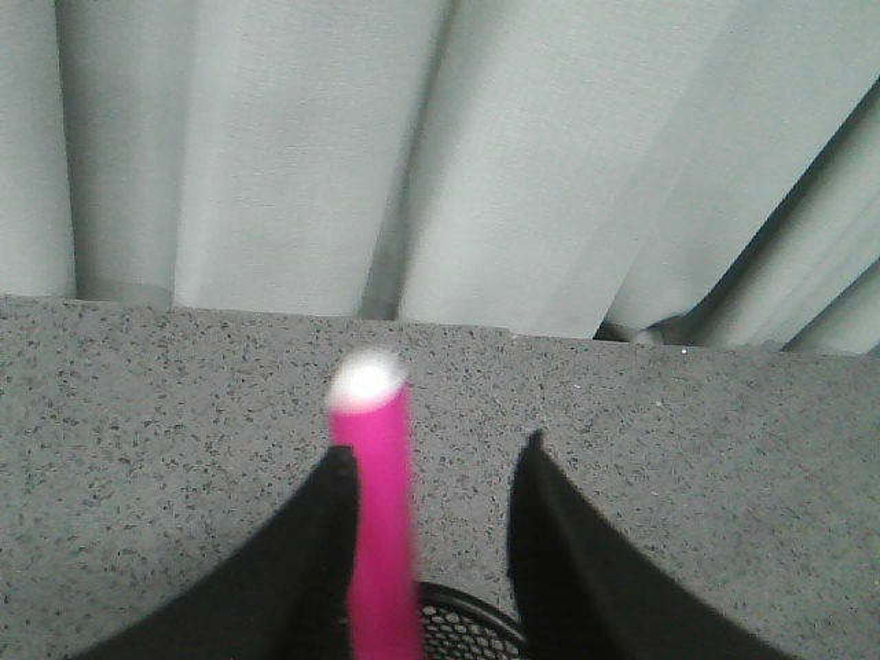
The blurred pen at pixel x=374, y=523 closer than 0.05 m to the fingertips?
yep
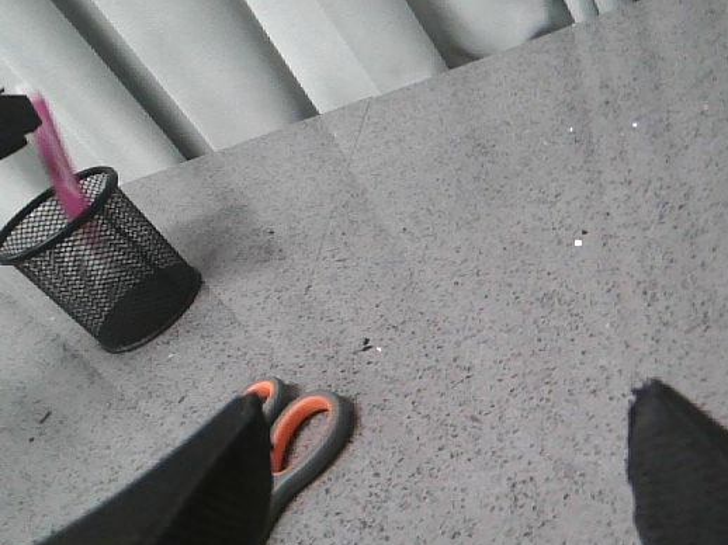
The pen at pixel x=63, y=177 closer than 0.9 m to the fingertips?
yep
